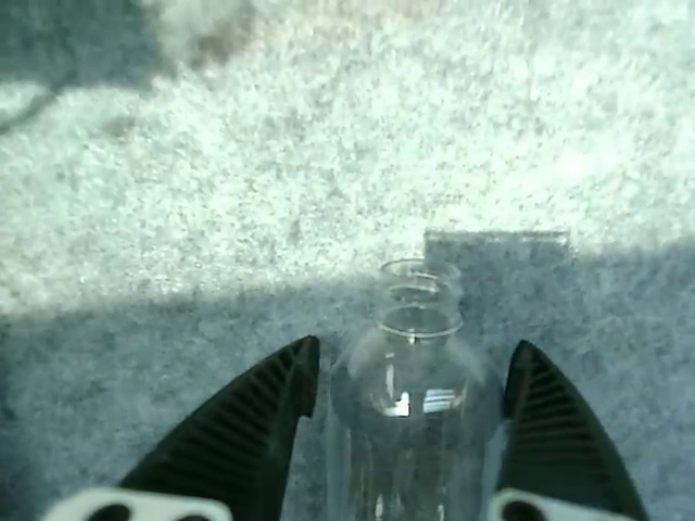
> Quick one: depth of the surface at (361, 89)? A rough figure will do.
12cm
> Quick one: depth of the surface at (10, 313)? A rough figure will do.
13cm
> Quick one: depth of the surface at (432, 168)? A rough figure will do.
12cm
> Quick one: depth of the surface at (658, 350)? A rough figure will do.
13cm
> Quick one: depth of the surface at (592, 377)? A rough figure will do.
14cm
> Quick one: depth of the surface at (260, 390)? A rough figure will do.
10cm
